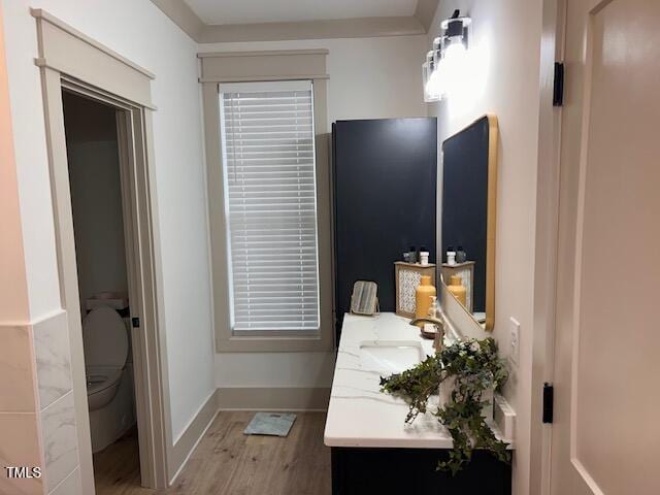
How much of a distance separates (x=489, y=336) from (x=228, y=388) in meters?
2.25

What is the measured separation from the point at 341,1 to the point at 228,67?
33.8 inches

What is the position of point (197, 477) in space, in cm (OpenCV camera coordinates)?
(-74, 129, 250)

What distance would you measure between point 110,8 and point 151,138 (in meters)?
0.58

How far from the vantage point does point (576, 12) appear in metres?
0.94

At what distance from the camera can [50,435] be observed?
1506 mm

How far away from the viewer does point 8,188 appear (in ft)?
4.57

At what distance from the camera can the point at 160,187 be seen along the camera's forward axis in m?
2.38

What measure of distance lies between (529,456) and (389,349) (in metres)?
1.05

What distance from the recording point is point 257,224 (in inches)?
124

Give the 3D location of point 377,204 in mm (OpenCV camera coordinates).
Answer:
(285, -255, 2664)

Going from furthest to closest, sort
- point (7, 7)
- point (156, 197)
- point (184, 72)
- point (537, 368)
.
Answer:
point (184, 72)
point (156, 197)
point (7, 7)
point (537, 368)

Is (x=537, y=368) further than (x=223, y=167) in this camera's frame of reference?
No

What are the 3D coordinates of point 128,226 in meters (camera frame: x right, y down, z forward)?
(-1.00, -0.11, 2.23)

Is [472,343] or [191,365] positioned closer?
[472,343]

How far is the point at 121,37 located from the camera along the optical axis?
2.01m

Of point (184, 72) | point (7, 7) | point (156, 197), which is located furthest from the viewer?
point (184, 72)

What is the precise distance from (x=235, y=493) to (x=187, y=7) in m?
2.74

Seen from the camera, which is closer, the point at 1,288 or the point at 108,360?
the point at 1,288

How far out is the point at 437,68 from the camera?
1979 millimetres

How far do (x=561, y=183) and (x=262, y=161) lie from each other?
234 centimetres

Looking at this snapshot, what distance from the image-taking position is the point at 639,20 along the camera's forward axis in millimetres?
741

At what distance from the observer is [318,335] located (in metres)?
3.20
